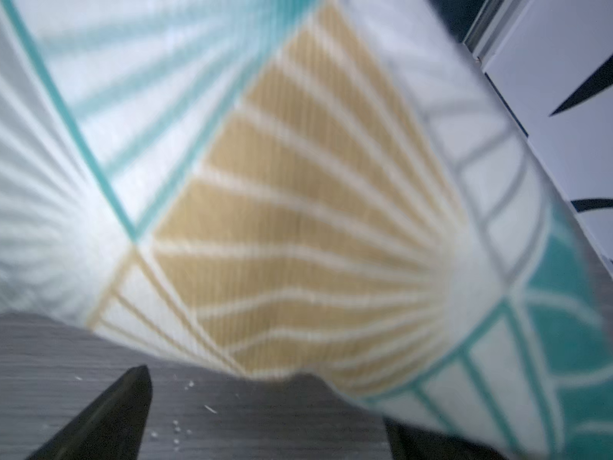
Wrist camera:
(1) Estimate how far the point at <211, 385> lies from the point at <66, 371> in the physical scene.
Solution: 91 mm
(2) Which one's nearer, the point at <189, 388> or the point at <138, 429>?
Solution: The point at <138, 429>
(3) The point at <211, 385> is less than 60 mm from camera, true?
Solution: Nope
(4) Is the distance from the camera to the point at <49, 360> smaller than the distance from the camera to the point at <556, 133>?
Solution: Yep
